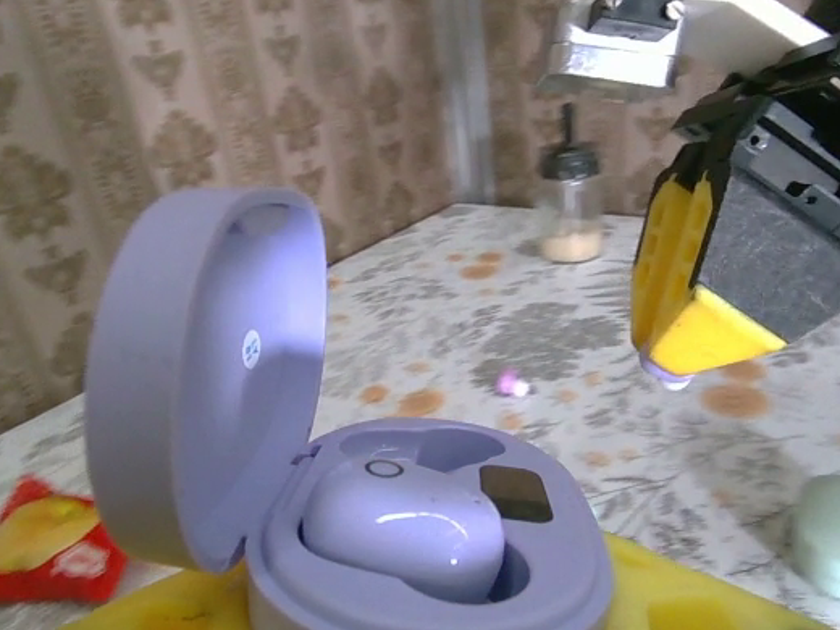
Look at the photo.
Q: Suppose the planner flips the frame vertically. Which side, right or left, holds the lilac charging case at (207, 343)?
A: left
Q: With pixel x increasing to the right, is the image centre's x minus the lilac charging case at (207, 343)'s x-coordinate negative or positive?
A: positive
